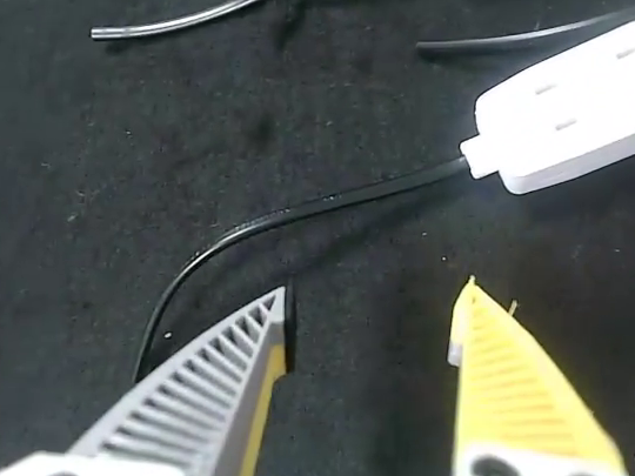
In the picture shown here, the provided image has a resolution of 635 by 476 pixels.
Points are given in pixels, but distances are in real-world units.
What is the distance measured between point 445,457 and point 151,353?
9.5 centimetres

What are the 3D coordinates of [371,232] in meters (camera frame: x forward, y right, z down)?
(0.166, 0.017, -0.002)

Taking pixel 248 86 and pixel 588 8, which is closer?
pixel 588 8

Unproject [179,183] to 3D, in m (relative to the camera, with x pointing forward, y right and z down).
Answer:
(0.190, -0.049, -0.019)

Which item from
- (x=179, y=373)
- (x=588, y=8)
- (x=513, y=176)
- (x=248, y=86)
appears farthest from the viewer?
(x=248, y=86)

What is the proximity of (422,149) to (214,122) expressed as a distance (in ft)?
0.249

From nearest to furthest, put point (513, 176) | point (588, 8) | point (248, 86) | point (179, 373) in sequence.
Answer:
point (179, 373), point (513, 176), point (588, 8), point (248, 86)

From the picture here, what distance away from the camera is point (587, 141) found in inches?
5.50

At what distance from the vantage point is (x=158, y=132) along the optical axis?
19.8 centimetres

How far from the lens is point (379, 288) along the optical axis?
161mm

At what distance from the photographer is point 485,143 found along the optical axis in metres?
0.150

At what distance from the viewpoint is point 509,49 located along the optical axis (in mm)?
170

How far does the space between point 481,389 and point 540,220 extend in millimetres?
78

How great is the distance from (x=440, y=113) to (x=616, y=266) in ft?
0.222

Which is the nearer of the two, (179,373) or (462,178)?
(179,373)

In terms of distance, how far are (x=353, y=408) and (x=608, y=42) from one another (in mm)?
122

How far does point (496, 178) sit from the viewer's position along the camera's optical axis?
160 mm

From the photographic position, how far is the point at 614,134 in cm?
13.8

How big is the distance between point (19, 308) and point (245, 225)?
0.299 ft

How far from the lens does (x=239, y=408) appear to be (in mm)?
92

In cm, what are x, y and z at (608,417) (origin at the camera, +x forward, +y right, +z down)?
(13.7, 7.3, 4.5)

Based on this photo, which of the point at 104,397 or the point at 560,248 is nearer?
the point at 560,248

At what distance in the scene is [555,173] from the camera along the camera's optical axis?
0.147m
